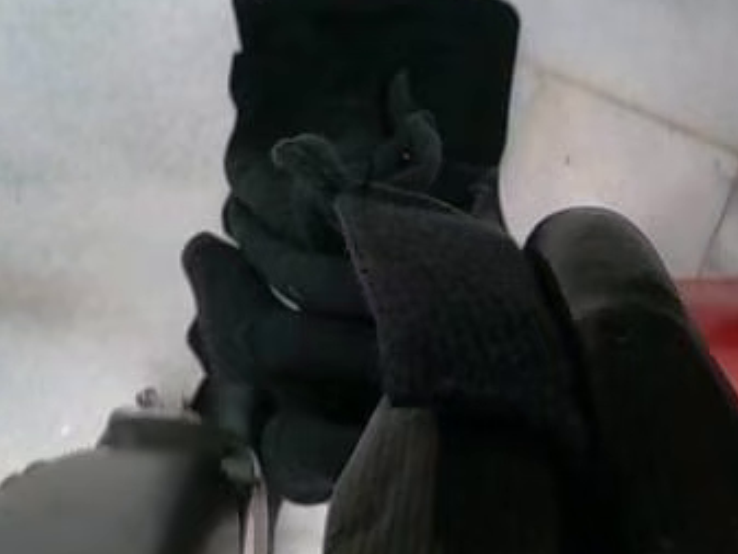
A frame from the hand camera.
The image puts point 642,121 at a depth of 67.1 cm.
The real-world distance between point 333,5 and point 22,25 is approximately 21.7 cm.
From the viewpoint of this photo, point 49,88 is 63.5 cm away.
Measured from the camera, point 712,250 is 67.4 cm away.
